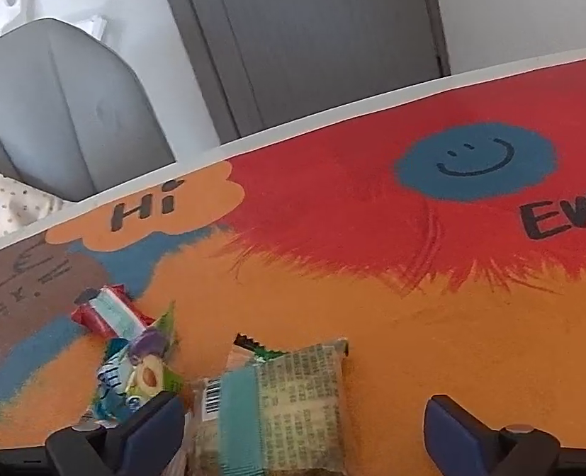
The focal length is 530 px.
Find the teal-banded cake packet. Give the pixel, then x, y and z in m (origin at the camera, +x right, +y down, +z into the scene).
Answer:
(278, 431), at (-0.005, 0.057, 0.150)

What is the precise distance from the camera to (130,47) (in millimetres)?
1612

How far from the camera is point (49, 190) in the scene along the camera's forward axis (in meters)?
0.784

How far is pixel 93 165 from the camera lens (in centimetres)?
79.9

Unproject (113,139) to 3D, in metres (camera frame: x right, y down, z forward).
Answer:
(-0.279, -0.156, 0.781)

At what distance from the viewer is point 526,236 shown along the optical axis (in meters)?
0.220

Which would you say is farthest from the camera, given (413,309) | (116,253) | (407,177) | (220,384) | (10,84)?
(10,84)

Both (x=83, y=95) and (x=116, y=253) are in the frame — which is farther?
(x=83, y=95)

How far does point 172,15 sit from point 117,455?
5.601 ft

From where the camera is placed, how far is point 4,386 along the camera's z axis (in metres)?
0.238

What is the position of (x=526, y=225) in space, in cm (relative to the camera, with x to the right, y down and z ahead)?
(10.7, -0.7, 22.7)

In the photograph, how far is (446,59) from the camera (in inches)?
70.03

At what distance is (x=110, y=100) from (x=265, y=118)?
43.06 inches

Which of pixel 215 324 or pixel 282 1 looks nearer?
pixel 215 324

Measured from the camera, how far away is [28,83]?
0.743 meters

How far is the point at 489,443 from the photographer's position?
9.5 centimetres

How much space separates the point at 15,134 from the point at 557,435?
32.81 inches

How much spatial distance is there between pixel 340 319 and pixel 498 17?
1356mm
